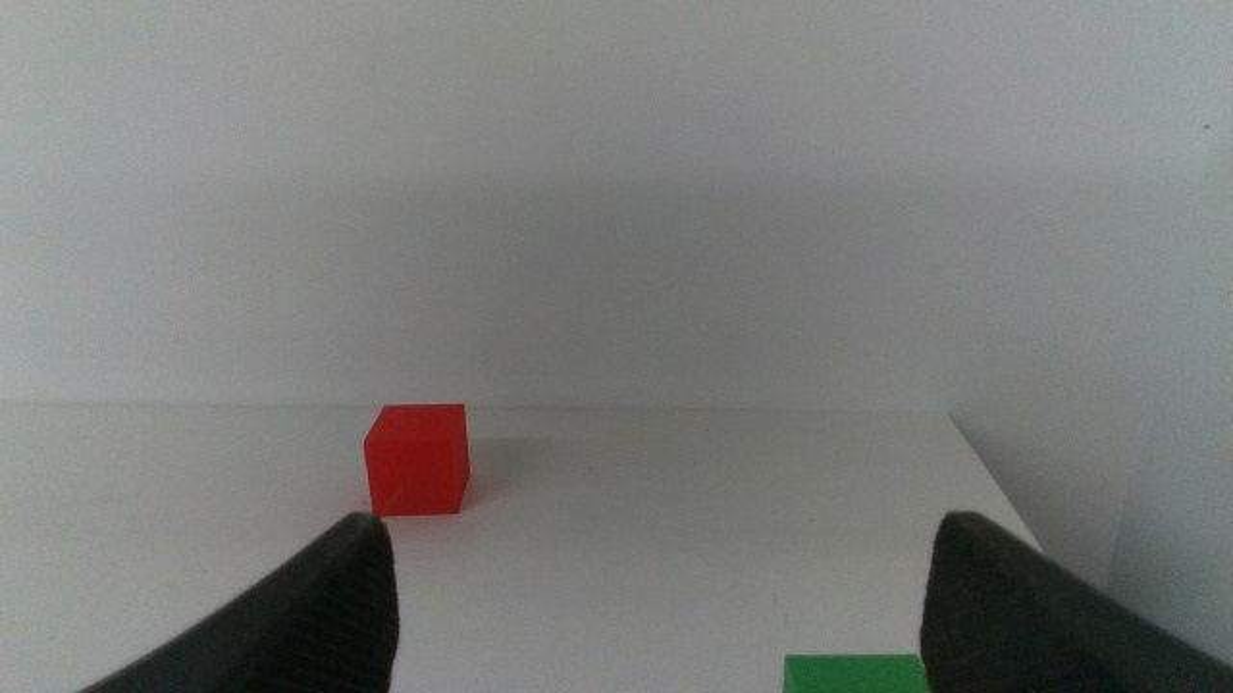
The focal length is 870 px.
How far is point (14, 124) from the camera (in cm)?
59.7
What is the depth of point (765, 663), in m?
0.398
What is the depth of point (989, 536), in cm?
10.7
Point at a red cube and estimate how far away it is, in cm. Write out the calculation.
Location: (417, 461)
Opposite edges: (417, 405), (417, 514)
Apparent span = 514 - 405 = 109 px
True span ≈ 6.6 cm
Depth = focal length · true span / apparent span = 870 · 6.6 / 109 = 52.7 cm
